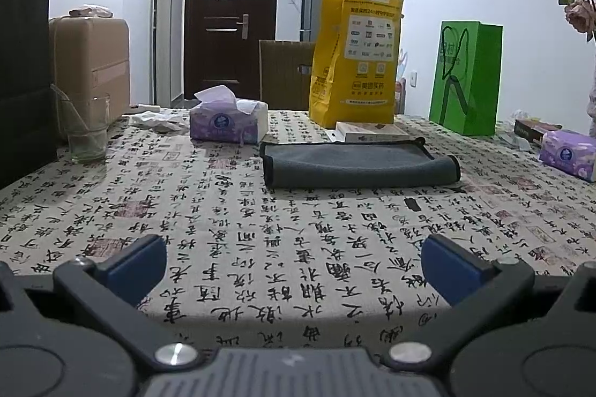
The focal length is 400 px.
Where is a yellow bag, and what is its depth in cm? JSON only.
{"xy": [355, 61], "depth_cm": 81.7}
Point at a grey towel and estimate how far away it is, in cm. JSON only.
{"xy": [283, 167], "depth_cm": 52.0}
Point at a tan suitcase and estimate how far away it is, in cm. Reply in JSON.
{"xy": [89, 49], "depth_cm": 61.1}
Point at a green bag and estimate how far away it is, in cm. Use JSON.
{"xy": [464, 98], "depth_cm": 86.2}
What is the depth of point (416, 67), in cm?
224.1
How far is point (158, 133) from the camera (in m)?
0.768
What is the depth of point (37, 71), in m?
0.511
